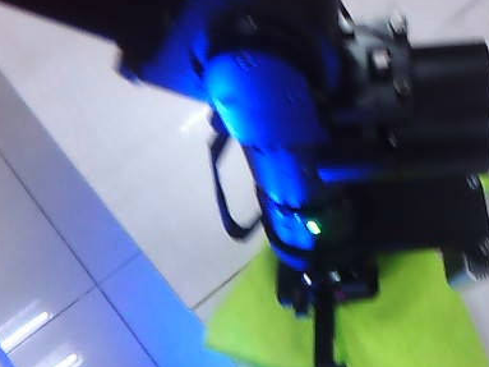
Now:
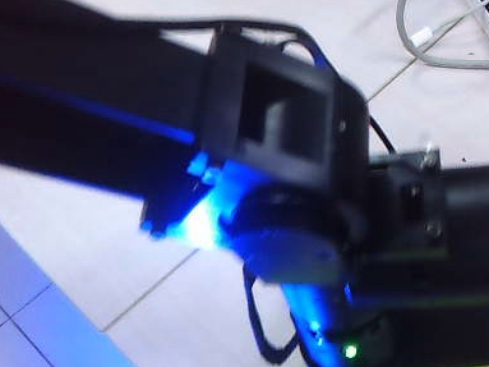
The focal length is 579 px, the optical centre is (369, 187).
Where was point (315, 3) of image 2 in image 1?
out of view
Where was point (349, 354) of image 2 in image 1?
moved
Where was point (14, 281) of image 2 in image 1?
[103, 250]
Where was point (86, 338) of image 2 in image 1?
[165, 308]
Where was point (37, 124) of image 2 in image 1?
moved
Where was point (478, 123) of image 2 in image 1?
out of view
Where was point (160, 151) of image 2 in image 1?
moved
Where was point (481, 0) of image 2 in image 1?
out of view
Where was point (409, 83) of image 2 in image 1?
out of view
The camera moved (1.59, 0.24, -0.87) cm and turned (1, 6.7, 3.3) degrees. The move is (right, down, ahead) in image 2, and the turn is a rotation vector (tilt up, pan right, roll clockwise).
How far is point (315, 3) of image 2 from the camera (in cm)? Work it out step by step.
Same point in image 1: out of view, so can't triangulate
Depth ~ 55.9 cm
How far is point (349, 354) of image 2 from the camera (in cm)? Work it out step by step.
Same point in image 1: it moved, so can't triangulate
Depth ~ 26.8 cm
